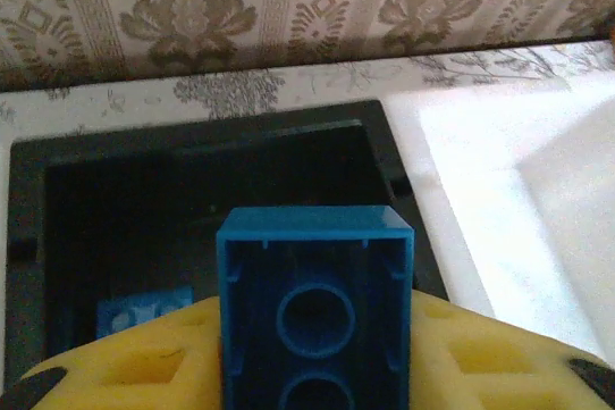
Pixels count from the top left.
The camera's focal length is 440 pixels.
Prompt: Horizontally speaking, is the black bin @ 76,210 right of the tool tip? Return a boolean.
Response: False

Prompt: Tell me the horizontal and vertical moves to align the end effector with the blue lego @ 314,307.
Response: Left by 0.0 centimetres, then up by 0.8 centimetres.

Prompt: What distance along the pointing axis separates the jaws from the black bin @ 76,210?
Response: Approx. 5.1 centimetres.

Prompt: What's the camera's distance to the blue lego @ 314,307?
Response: Approx. 8.5 centimetres.

